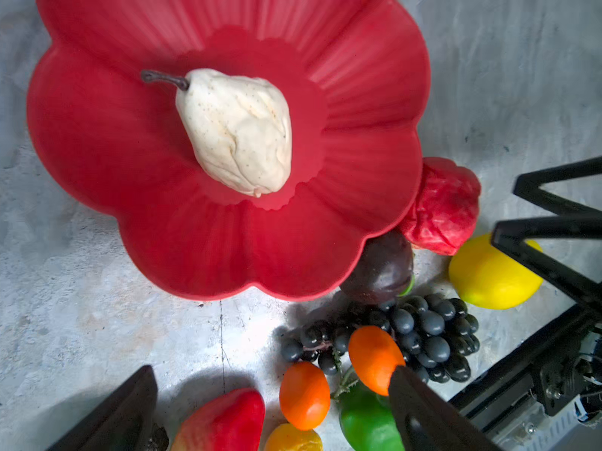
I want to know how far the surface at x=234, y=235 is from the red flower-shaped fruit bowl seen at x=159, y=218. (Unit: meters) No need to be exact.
0.05 meters.
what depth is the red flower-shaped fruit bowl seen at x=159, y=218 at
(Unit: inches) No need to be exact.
6 inches.
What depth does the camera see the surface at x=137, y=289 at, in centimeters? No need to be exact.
18 centimeters.
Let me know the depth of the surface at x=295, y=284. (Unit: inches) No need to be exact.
7 inches.
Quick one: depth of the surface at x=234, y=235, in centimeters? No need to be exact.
18 centimeters.
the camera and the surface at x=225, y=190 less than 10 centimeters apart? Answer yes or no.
No.
